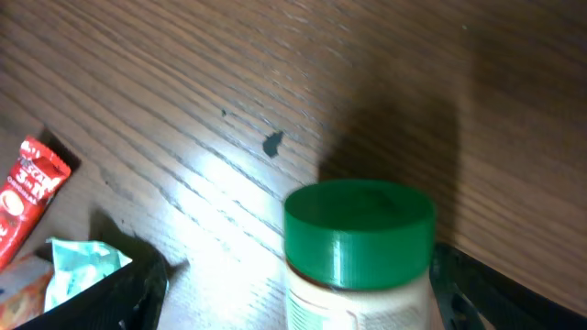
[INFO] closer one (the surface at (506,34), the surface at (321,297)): surface at (321,297)
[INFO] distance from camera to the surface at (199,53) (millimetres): 165
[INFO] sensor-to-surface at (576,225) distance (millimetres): 154
